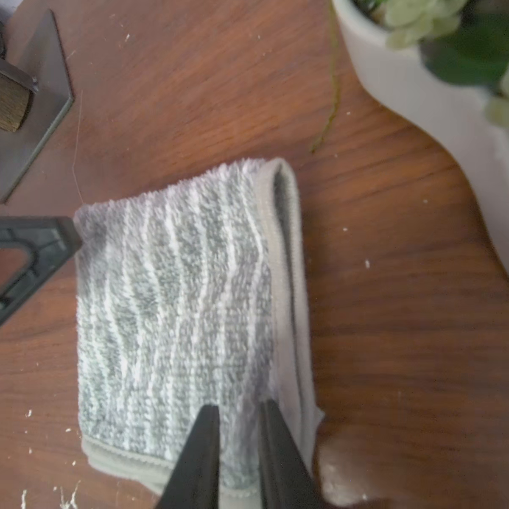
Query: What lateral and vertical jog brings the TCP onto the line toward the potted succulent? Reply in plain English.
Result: That's 5.5 centimetres to the right and 9.3 centimetres up.
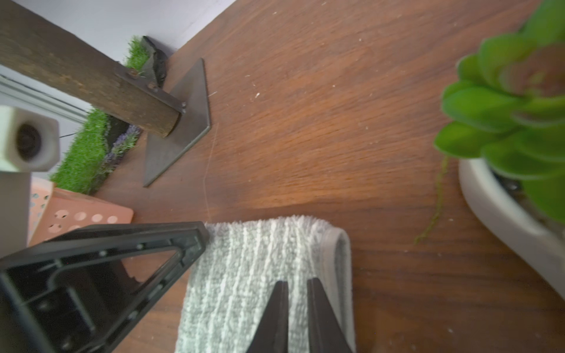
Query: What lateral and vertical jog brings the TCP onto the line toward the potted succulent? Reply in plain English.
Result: That's 6.0 centimetres to the right and 8.0 centimetres up.
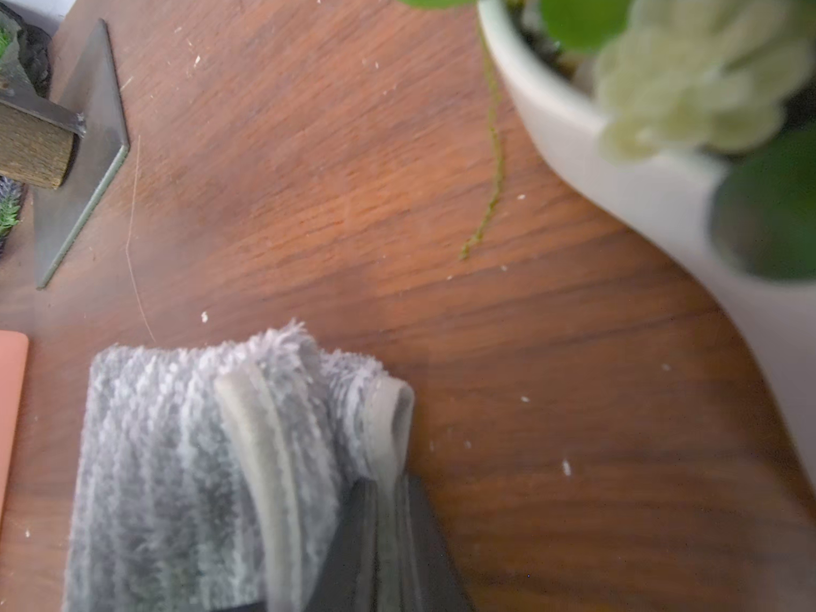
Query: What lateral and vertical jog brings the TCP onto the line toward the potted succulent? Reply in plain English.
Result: That's 3.0 centimetres to the right and 8.7 centimetres up.
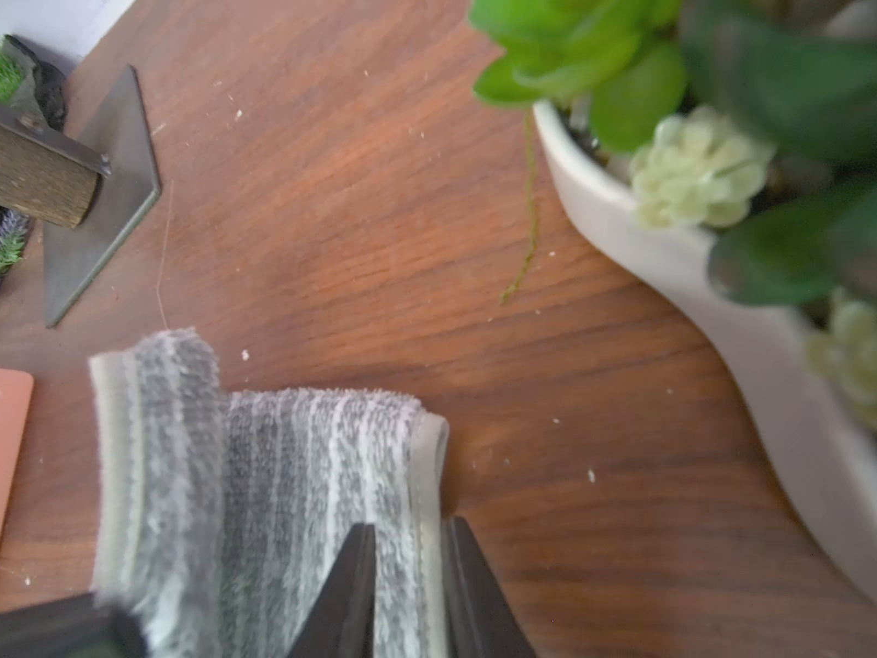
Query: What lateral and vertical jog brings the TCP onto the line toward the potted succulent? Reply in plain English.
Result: That's 4.6 centimetres to the right and 9.0 centimetres up.
